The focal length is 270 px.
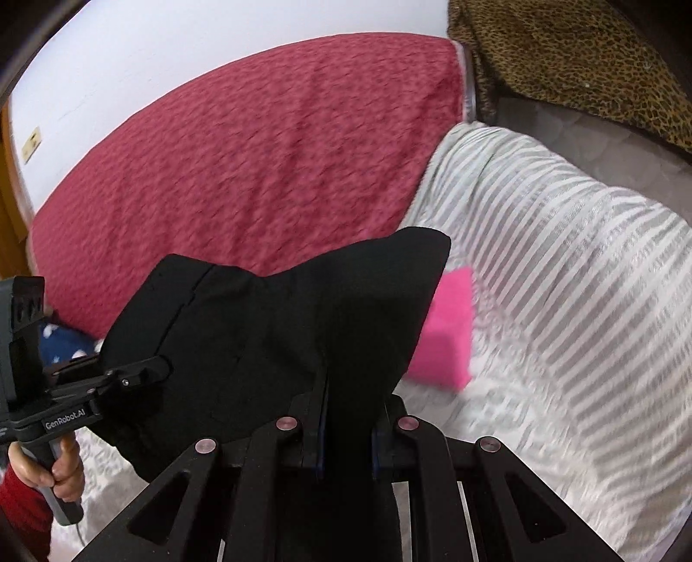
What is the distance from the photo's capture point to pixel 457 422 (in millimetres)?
277

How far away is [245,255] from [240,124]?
256 millimetres

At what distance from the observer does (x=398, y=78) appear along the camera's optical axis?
15.41 inches

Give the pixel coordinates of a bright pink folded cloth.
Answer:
(450, 329)

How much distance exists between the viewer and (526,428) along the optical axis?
272 millimetres

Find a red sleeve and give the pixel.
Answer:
[27,506]

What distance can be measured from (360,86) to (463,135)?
0.786 feet

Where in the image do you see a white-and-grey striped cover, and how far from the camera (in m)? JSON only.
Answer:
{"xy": [562, 303], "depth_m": 0.286}

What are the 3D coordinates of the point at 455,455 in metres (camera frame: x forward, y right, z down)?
(0.066, 0.034, 0.049)

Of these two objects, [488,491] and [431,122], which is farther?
[431,122]

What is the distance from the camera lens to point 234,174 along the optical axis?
414 millimetres

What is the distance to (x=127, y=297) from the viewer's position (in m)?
0.504

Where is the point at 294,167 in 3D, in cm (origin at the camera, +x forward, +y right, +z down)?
(44.1, -9.0, -23.0)

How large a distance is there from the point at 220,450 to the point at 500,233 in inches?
17.89

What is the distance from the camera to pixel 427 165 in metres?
0.495

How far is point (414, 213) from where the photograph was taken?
0.521m

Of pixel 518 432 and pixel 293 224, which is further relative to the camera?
pixel 293 224

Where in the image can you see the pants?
(281,320)

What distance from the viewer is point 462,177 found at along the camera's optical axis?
437 millimetres

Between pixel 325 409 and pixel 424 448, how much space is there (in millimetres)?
37

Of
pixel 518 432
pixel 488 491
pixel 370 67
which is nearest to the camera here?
pixel 488 491
